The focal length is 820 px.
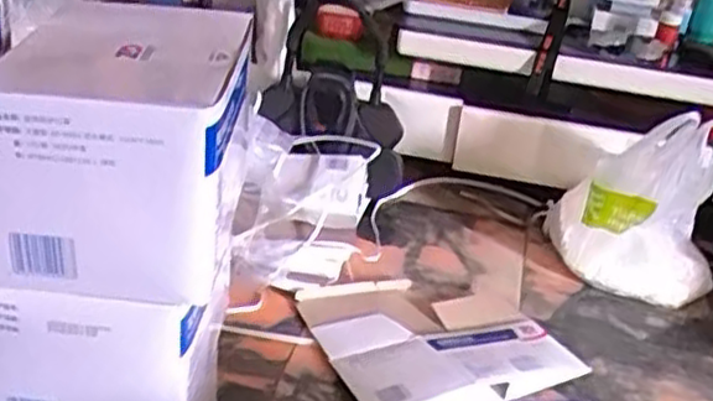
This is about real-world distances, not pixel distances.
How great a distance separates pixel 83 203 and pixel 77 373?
0.169 meters

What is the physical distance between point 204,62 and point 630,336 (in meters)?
1.147

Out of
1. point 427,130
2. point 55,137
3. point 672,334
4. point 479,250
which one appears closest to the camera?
point 55,137

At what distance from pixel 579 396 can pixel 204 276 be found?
0.956 meters

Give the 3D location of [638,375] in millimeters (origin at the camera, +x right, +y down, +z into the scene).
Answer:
(500, 311, 1474)

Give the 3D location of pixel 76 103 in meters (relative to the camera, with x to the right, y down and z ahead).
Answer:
(-0.205, -0.071, 0.593)

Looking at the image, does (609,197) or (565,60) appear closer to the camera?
(609,197)

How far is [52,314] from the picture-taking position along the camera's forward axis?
0.674m

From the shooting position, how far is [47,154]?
2.004 feet

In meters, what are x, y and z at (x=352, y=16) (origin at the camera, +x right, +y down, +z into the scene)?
(-0.010, -0.409, 1.814)

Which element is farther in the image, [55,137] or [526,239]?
[526,239]

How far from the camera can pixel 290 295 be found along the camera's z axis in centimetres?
152.3

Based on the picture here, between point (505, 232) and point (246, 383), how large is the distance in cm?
69.5

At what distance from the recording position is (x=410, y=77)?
1.917 meters

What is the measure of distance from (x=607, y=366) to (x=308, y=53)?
0.924m

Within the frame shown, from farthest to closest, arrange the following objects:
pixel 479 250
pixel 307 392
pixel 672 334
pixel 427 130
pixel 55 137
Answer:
pixel 427 130 → pixel 479 250 → pixel 672 334 → pixel 307 392 → pixel 55 137

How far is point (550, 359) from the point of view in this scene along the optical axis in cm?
144.1

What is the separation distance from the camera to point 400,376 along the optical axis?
1368 mm

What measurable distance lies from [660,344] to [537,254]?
30.5cm

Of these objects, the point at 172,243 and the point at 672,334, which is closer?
the point at 172,243

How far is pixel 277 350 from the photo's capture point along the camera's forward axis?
4.670 ft

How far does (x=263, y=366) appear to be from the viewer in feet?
4.568

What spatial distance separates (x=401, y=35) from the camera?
5.890 ft
